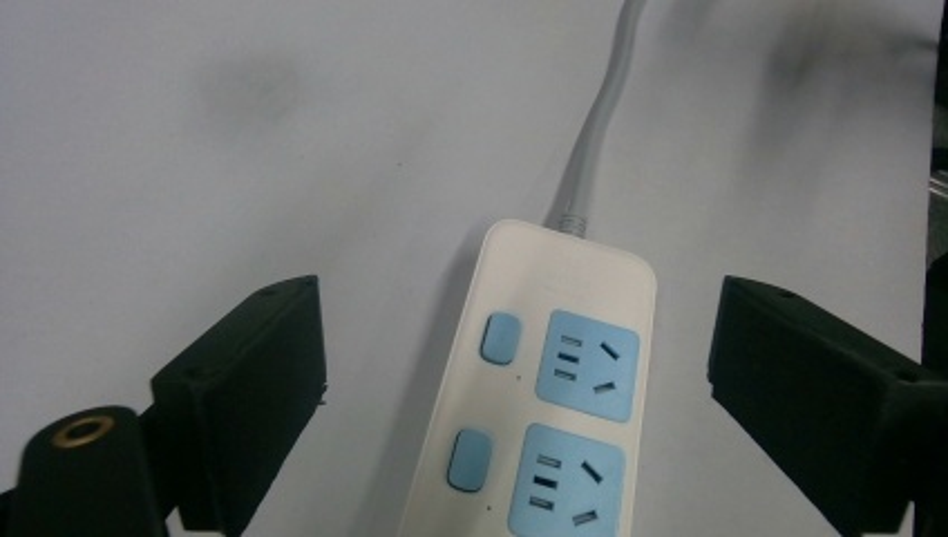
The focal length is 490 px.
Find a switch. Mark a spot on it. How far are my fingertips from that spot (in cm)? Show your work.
Where the fingertips would meet: pixel (515, 301), depth ≈ 11.4 cm
Switch: pixel (501, 338), depth ≈ 17.3 cm
Forward = object depth − fingertip depth = 17.3 − 11.4 = 5.9 cm
Right of the fingertips ≈ 0.0 cm
Down from the fingertips ≈ 1.7 cm
Distance = √(forward² + right² + down²) = √(5.9² + 0.0² + 1.7²) = 6.1 cm
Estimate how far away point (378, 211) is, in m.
0.224
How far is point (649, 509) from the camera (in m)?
0.184
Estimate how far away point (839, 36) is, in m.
0.314
